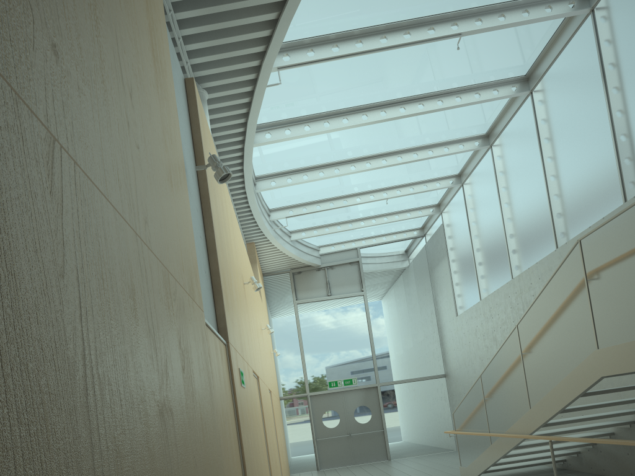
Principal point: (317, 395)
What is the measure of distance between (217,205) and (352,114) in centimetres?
467

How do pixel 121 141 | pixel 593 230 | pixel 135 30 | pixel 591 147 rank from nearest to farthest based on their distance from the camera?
pixel 121 141 → pixel 135 30 → pixel 593 230 → pixel 591 147

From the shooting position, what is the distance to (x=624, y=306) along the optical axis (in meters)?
4.24

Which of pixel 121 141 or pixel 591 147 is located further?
pixel 591 147

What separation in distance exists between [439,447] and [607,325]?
34.4 ft

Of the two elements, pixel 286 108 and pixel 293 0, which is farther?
pixel 286 108

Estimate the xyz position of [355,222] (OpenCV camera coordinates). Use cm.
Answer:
(94, -436, 1323)

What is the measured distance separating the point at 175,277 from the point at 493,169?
942cm

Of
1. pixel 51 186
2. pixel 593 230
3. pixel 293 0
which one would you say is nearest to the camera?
pixel 51 186

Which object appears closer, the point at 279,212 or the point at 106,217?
the point at 106,217

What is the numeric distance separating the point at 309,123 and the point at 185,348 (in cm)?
708

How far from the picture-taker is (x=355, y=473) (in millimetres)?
12487

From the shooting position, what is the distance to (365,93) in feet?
25.3

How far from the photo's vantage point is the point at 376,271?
14.9 metres

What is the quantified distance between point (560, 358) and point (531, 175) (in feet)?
15.3

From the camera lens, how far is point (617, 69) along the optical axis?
6.23 meters

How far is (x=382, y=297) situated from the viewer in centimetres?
1490

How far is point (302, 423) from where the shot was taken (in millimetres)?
14630

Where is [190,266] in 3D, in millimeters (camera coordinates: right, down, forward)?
(-638, -646, 2639)

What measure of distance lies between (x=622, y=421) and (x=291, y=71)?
246 inches

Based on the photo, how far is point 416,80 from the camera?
25.0ft

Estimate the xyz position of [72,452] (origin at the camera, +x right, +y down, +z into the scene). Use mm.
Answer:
(-464, 107, 998)

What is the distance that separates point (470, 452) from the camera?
8.62 metres
